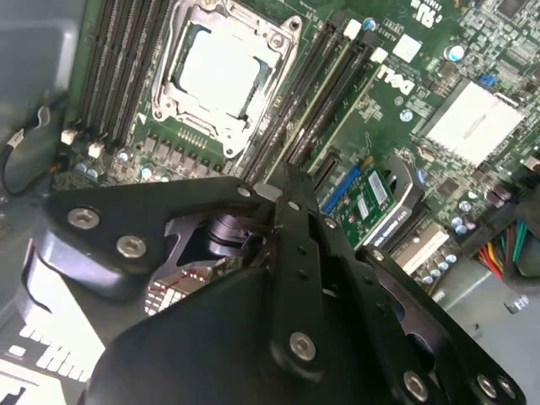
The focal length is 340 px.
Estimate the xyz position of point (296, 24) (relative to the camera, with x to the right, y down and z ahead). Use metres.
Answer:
(0.017, -0.106, 0.200)

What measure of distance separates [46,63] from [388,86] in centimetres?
21.6

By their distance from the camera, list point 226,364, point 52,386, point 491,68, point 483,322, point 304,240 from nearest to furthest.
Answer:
point 226,364 < point 304,240 < point 52,386 < point 491,68 < point 483,322

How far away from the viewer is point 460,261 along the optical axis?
0.901 feet

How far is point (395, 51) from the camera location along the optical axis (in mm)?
203

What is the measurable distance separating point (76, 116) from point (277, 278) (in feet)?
0.74

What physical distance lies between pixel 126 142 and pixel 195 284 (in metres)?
0.13

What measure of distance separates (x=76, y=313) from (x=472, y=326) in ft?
0.87

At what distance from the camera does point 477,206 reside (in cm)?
25.1

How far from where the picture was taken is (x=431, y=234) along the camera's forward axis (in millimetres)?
254

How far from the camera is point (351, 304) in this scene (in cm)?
8.9

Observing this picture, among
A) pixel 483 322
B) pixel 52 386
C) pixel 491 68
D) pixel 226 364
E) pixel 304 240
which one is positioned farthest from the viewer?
pixel 483 322

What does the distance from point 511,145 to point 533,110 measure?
0.080 ft

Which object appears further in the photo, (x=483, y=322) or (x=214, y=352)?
(x=483, y=322)

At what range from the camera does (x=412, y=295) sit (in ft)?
0.35

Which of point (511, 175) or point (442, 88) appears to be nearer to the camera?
point (442, 88)

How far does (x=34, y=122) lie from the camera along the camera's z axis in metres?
0.22

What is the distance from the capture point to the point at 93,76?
0.734 feet

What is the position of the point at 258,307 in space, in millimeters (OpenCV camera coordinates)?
(-2, 25, 79)

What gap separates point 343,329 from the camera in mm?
84

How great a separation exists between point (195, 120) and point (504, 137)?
20.3 cm

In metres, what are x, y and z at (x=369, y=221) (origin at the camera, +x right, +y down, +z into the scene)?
(0.058, 0.012, 0.192)

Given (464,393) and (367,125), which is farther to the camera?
(367,125)
